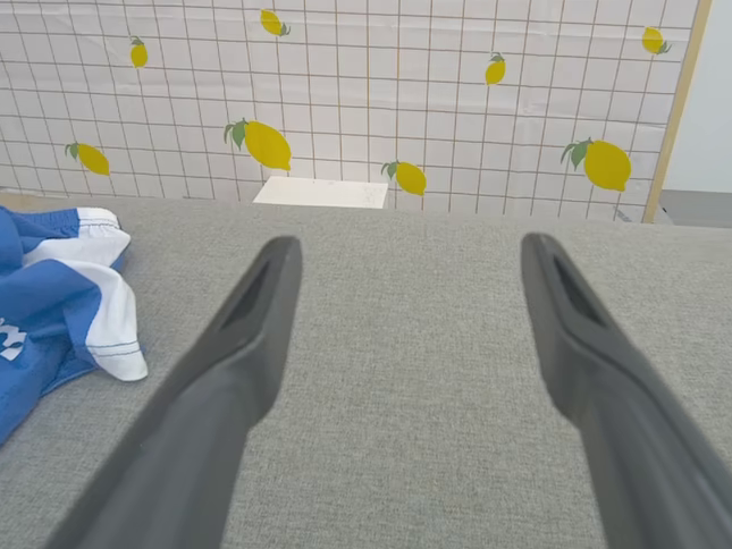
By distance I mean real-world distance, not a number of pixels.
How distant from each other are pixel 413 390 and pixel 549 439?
0.225 ft

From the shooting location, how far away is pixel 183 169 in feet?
3.297

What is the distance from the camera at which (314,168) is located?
0.967 metres

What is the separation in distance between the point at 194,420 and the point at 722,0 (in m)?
1.106

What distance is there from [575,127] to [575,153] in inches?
1.83

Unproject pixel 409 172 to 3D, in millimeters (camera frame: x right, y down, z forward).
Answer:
(73, -180, 949)

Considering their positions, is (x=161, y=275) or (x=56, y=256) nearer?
(x=56, y=256)

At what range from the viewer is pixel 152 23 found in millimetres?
850

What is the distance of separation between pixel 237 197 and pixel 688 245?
78.9cm

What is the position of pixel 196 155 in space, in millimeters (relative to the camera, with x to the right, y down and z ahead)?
(-306, -216, 984)

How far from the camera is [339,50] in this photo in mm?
841

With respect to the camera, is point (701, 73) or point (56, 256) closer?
point (56, 256)

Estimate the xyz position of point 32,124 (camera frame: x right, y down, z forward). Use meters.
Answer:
(-0.609, -0.275, 0.988)

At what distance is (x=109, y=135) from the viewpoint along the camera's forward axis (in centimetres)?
98.1

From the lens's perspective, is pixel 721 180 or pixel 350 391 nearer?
pixel 350 391

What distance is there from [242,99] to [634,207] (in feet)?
2.282

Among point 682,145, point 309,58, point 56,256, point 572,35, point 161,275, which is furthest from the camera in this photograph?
point 682,145

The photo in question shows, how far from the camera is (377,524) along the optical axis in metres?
0.232

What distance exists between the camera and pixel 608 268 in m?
0.378

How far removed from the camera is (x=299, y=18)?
2.686 feet

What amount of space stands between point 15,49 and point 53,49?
2.77 inches

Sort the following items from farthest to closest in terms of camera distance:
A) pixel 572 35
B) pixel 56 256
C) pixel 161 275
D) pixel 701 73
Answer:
pixel 701 73
pixel 572 35
pixel 161 275
pixel 56 256

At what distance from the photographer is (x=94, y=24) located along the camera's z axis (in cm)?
86.2
